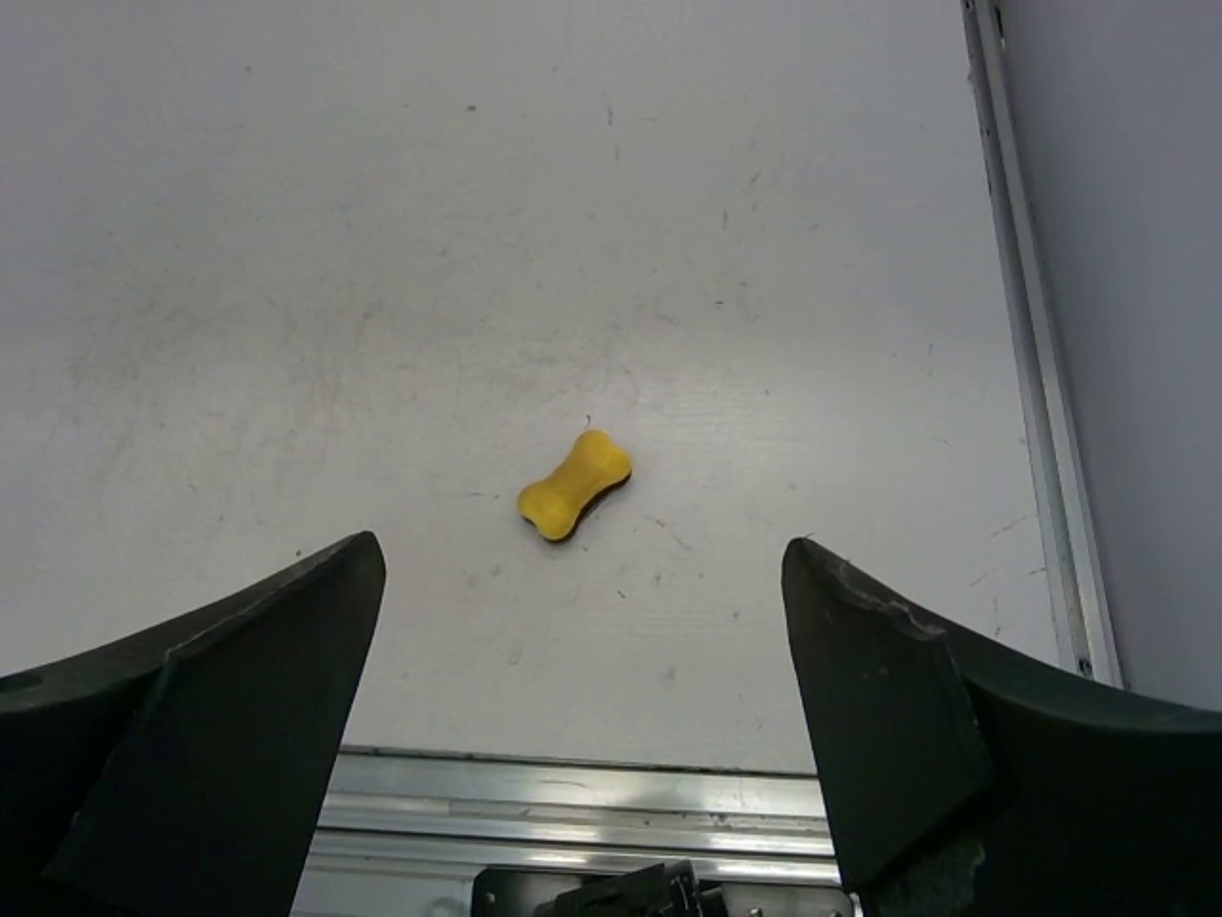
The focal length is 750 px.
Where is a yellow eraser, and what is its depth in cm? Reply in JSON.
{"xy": [596, 467], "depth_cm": 46.4}
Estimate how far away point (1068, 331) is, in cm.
49.4
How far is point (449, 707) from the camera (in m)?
0.440
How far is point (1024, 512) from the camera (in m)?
0.448
